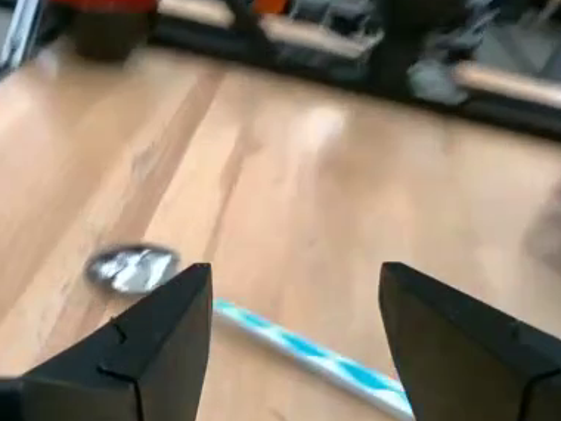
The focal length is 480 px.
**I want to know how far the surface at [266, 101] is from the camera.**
about 48.6 centimetres

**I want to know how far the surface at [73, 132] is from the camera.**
about 37.4 centimetres

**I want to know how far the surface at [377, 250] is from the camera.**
about 34.6 centimetres

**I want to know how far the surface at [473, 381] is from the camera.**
about 7.2 centimetres

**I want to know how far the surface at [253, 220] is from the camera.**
about 34.1 centimetres

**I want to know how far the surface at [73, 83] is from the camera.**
about 43.1 centimetres

